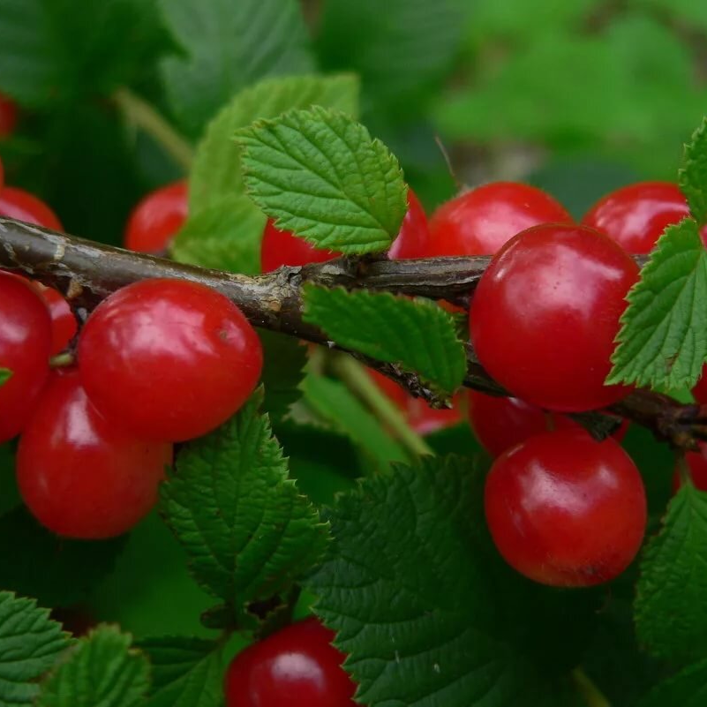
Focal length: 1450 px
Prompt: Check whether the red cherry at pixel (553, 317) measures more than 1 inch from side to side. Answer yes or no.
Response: No.

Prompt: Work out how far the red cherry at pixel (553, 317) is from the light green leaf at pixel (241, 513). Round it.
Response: 1 inch

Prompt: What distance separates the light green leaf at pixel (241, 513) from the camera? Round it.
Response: Somewhere near 4 inches.

